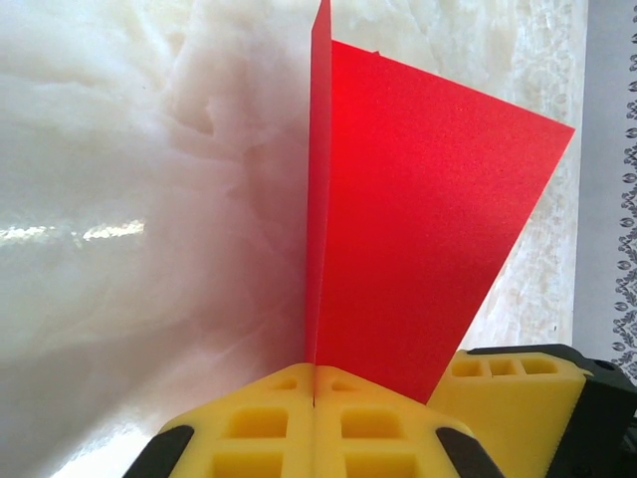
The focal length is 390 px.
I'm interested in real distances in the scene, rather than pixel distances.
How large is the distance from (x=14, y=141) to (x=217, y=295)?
58mm

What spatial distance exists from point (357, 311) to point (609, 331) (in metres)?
0.583

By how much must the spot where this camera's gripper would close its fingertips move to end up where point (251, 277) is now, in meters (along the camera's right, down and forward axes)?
(-0.019, -0.024, 0.024)

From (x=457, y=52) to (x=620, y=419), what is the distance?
0.183 metres

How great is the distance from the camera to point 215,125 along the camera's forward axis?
105 millimetres

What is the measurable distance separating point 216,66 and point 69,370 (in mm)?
82

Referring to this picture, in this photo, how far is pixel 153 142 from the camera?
0.093m

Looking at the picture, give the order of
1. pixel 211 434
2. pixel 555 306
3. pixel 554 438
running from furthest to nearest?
pixel 555 306, pixel 554 438, pixel 211 434

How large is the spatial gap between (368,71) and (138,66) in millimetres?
52

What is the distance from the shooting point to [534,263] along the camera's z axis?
356 millimetres

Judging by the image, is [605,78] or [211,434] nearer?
[211,434]

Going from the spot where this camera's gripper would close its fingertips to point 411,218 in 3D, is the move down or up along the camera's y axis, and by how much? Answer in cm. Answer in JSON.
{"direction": "up", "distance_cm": 4.0}

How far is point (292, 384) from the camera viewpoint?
0.082 metres

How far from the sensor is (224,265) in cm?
11.1

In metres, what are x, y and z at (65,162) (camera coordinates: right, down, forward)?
(-0.051, -0.016, 0.080)

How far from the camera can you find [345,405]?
0.071 metres

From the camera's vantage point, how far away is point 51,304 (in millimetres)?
80

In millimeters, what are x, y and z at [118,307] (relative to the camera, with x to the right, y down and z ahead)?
(-45, 15, 90)

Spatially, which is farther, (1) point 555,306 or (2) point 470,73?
(1) point 555,306

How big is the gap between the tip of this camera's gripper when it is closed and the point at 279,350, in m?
0.037

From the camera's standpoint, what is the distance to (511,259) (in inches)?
11.91

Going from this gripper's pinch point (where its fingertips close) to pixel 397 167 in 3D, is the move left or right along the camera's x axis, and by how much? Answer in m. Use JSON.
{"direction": "right", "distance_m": 0.018}

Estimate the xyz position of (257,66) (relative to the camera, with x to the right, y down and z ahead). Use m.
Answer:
(-0.016, -0.051, 0.114)

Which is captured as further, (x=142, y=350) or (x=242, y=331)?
(x=242, y=331)

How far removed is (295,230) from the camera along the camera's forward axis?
0.130 metres

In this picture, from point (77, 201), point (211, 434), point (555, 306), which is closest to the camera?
point (211, 434)
